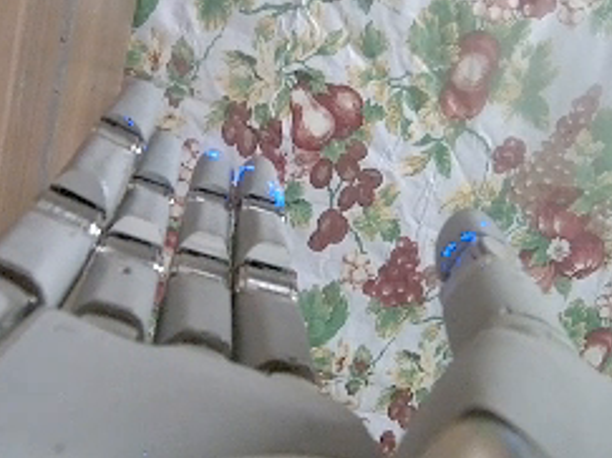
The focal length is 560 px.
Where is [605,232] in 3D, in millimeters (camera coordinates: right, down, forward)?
(384, 4, 748)

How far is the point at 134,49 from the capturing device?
1.954ft

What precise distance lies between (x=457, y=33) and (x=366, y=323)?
13.57 inches

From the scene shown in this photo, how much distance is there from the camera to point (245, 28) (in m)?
0.608

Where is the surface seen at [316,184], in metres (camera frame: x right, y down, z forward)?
(0.010, -0.049, 0.672)

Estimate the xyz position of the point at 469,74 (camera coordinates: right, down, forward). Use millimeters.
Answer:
(188, -167, 660)

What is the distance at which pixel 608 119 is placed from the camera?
70.0 centimetres

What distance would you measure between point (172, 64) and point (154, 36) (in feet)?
0.105

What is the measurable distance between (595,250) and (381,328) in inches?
11.53

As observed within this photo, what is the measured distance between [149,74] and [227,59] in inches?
3.42

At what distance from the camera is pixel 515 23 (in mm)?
649

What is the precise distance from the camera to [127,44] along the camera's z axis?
0.571 meters

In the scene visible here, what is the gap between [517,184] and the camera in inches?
27.93

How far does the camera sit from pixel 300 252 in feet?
2.282

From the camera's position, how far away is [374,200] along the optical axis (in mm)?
689

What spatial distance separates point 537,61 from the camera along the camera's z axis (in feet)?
2.186
